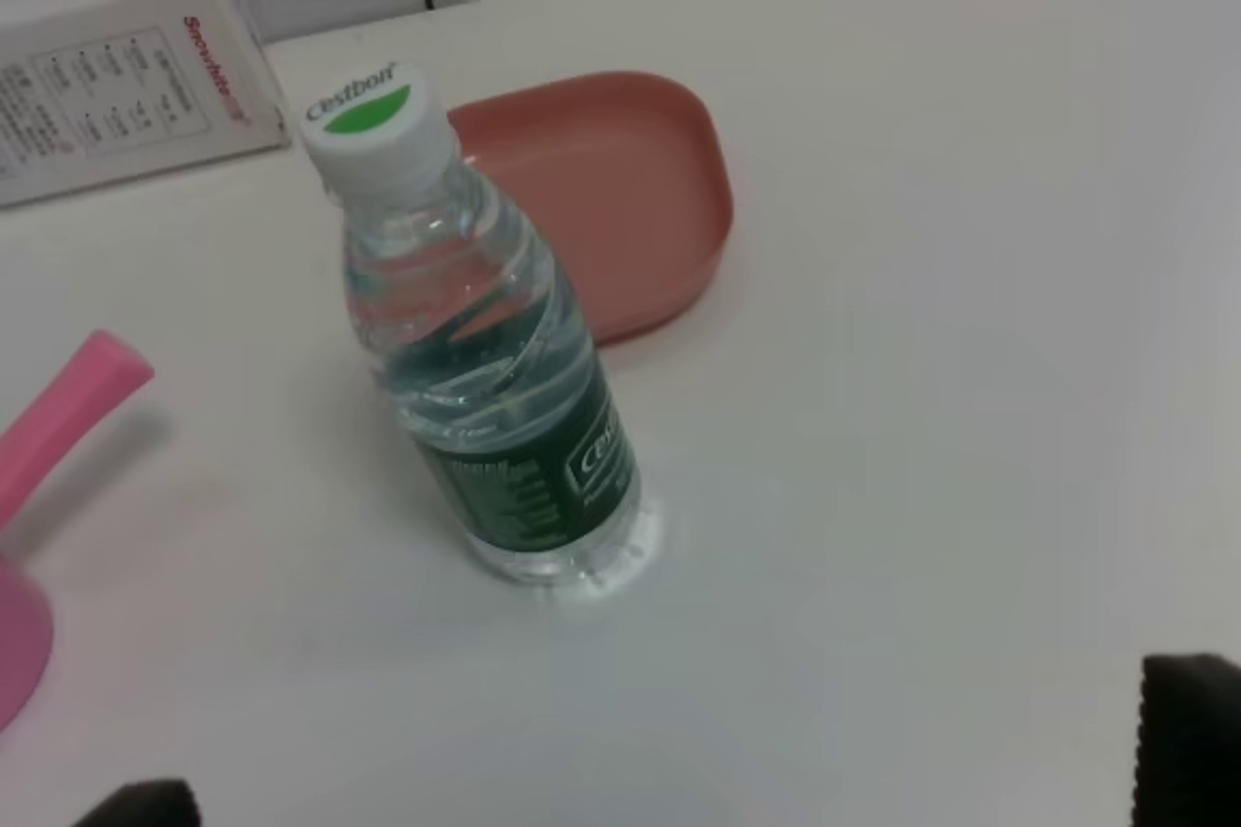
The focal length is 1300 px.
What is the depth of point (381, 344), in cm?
30.3
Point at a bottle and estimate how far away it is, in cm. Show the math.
Location: (464, 312)
Opposite edges: (374, 370), (568, 284)
Span in the image = √((568 - 374)² + (370 - 284)²) = 212 px
Physical span ≈ 5.0 cm
Depth = focal length · physical span / span in the image = 1300 · 5.0 / 212 = 30.7 cm
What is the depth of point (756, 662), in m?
0.354
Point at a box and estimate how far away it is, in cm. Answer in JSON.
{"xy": [117, 86], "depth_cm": 49.2}
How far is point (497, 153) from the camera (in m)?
0.501
